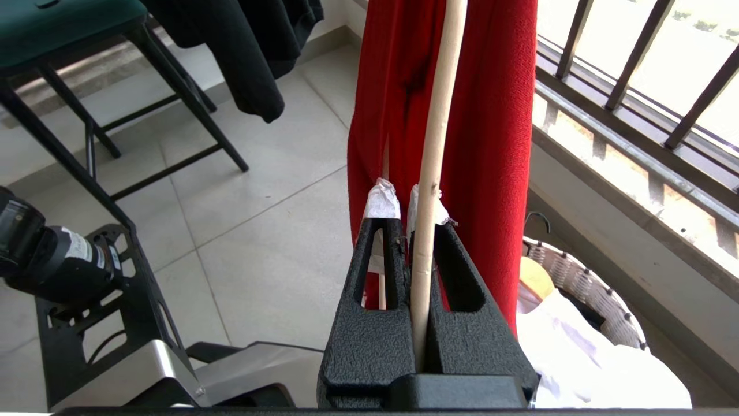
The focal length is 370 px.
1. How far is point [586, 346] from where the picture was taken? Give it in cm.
Approximately 49.1 cm.
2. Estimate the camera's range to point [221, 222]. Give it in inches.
Maybe 45.0 in.
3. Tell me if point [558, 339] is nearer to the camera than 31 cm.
no
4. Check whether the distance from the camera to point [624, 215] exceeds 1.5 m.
no
